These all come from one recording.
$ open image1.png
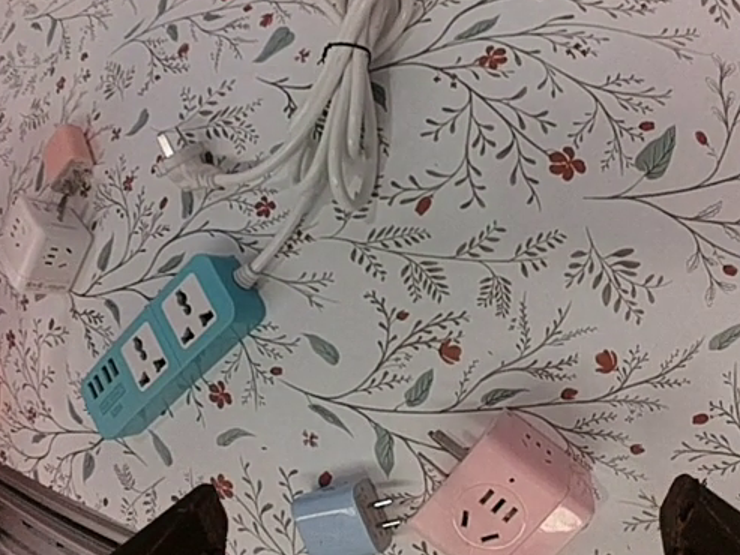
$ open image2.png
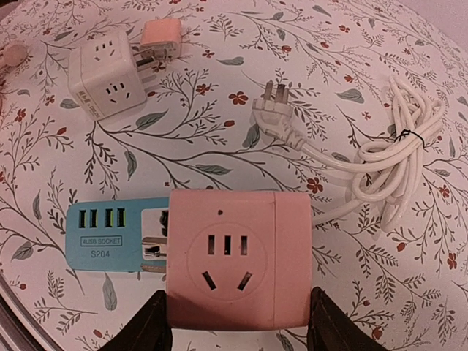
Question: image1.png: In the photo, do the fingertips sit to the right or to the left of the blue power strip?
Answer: right

